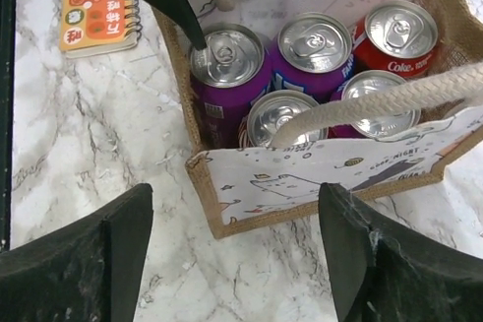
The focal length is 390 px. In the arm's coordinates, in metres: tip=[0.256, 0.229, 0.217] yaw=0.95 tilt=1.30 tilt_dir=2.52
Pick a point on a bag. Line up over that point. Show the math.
Bag: pixel (253, 187)
Spot straight below the gripper: (241, 259)
Gap right in the image ~ 0.008 m
Gap up in the image ~ 0.033 m
Image right, in the arm's axes = (cos(yaw), sin(yaw)) = (cos(0.95), sin(0.95)) = (0.582, 0.813)
Image up, in the arm's axes = (-sin(yaw), cos(yaw)) = (-0.813, 0.582)
Move = gap right * image right + gap up * image up = 0.008 * (0.582, 0.813) + 0.033 * (-0.813, 0.582) = (-0.022, 0.026) m
New position = tip + move = (0.256, 0.229) + (-0.022, 0.026) = (0.234, 0.255) m
Length of the move = sqrt((-0.022)**2 + 0.026**2) = 0.034 m
Already lined up (within 0.02 m)? 0.034 >= 0.02, so no
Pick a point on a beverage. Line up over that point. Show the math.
Beverage: pixel (396, 34)
Spot straight below the gripper: (241, 259)
Gap right in the image ~ 0.115 m
Gap up in the image ~ 0.143 m
Image right, in the arm's axes = (cos(yaw), sin(yaw)) = (cos(0.95), sin(0.95)) = (0.582, 0.813)
Image up, in the arm's axes = (-sin(yaw), cos(yaw)) = (-0.813, 0.582)
Move = gap right * image right + gap up * image up = 0.115 * (0.582, 0.813) + 0.143 * (-0.813, 0.582) = (-0.049, 0.177) m
New position = tip + move = (0.256, 0.229) + (-0.049, 0.177) = (0.207, 0.406) m
Length of the move = sqrt((-0.049)**2 + 0.177**2) = 0.184 m
Already lined up (within 0.02 m)? 0.184 >= 0.02, so no
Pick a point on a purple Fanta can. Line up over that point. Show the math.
Purple Fanta can: pixel (312, 57)
Spot straight below the gripper: (241, 259)
Gap right in the image ~ 0.052 m
Gap up in the image ~ 0.125 m
Image right, in the arm's axes = (cos(yaw), sin(yaw)) = (cos(0.95), sin(0.95)) = (0.582, 0.813)
Image up, in the arm's axes = (-sin(yaw), cos(yaw)) = (-0.813, 0.582)
Move = gap right * image right + gap up * image up = 0.052 * (0.582, 0.813) + 0.125 * (-0.813, 0.582) = (-0.071, 0.115) m
New position = tip + move = (0.256, 0.229) + (-0.071, 0.115) = (0.185, 0.344) m
Length of the move = sqrt((-0.071)**2 + 0.115**2) = 0.135 m
Already lined up (within 0.02 m)? 0.135 >= 0.02, so no
